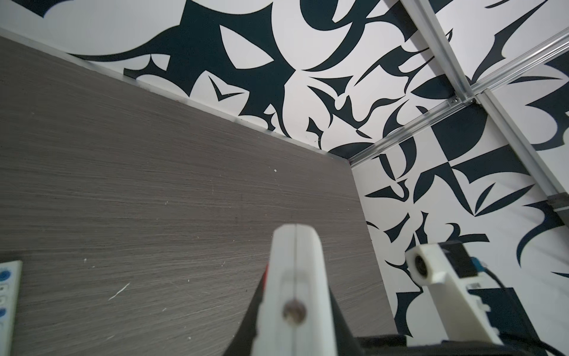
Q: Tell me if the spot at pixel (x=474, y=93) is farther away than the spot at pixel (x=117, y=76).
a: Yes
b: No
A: a
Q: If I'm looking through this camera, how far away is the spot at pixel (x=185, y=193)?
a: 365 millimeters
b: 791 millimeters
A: a
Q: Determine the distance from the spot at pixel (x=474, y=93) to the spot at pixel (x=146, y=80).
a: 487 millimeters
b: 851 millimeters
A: b
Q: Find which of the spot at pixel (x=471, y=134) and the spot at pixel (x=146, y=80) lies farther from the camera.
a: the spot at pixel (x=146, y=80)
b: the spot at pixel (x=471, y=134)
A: b
